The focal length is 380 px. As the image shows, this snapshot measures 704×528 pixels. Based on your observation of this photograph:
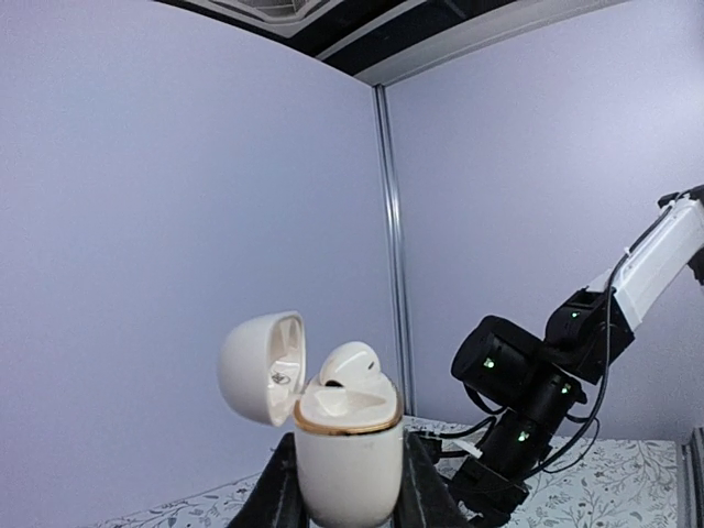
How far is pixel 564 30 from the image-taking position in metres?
0.65

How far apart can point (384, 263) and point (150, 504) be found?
77.8 centimetres

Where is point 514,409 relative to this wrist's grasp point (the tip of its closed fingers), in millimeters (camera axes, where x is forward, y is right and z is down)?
(206, 150, 85)

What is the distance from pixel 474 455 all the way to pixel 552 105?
29.06 inches

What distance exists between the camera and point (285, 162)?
78.0cm

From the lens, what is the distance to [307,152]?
827 millimetres

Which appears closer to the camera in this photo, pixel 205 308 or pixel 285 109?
pixel 205 308

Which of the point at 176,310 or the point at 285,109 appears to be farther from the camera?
the point at 285,109

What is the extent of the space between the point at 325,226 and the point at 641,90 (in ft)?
2.52

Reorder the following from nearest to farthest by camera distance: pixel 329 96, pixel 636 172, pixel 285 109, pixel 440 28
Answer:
pixel 636 172 → pixel 285 109 → pixel 329 96 → pixel 440 28

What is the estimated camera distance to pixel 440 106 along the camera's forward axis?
902 mm

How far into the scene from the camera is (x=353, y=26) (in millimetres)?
2158

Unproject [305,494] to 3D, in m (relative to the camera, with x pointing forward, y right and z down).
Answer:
(0.066, -0.009, 0.048)

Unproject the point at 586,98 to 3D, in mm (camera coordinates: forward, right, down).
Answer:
(642, 510, -345)

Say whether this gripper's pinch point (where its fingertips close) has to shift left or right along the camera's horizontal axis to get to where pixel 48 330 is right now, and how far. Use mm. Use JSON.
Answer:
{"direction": "left", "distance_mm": 444}

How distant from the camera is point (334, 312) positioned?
2.762 feet

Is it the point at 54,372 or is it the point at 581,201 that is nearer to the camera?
the point at 54,372

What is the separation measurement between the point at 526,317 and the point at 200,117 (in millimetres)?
792

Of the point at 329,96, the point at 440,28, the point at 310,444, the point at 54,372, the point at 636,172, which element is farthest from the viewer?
the point at 440,28

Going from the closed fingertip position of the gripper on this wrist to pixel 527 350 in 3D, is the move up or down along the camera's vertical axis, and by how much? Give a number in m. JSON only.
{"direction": "down", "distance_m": 0.028}

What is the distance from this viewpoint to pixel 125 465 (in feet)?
1.55

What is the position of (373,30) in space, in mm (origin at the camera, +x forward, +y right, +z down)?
(2248, 170, -1573)

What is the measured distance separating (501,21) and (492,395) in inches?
98.03

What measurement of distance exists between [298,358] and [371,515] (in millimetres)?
48

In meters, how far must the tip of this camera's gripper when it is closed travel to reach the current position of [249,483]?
0.66

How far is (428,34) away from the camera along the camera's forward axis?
2.36 m

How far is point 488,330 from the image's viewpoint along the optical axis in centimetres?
30.6
